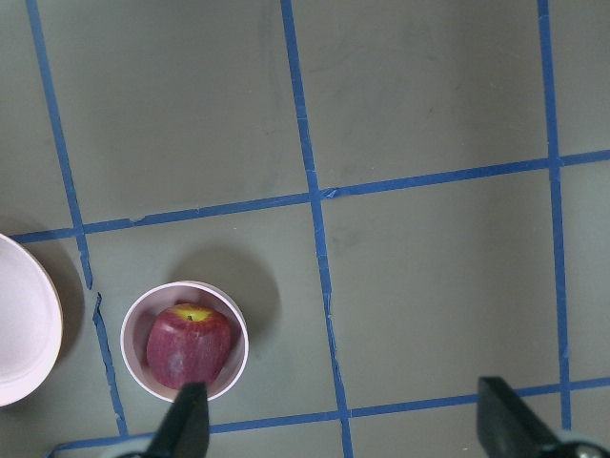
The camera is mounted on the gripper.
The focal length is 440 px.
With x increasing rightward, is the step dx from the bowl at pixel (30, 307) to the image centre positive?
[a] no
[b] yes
[b] yes
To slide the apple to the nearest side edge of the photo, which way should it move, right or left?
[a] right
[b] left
[b] left
